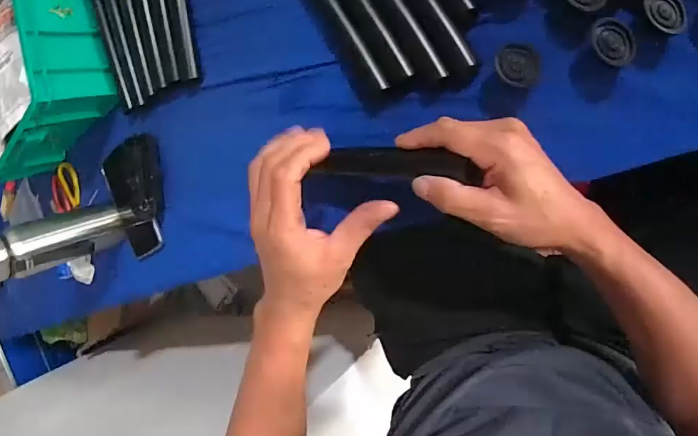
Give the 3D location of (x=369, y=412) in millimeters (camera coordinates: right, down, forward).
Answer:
(49, 372, 785)

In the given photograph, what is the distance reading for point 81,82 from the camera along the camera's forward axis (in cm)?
46.8

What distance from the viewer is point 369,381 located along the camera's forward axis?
32.67 inches

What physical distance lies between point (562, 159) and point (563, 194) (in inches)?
2.04

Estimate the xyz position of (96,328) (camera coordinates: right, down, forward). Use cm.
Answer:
(-79.2, 33.5, 117.2)

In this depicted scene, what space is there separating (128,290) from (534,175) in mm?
611

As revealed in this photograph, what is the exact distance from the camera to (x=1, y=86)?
44.8 centimetres

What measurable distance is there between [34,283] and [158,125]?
0.598m

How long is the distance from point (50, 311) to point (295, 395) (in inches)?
28.99

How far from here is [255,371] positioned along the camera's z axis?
35.1cm

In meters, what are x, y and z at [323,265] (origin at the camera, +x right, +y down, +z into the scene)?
(-0.019, 0.035, 0.321)

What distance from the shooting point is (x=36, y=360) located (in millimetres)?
1172

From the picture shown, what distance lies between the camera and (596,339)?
0.376 metres

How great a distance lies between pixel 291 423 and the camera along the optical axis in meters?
0.350

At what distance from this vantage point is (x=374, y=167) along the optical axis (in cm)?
39.7

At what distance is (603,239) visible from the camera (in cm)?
27.2
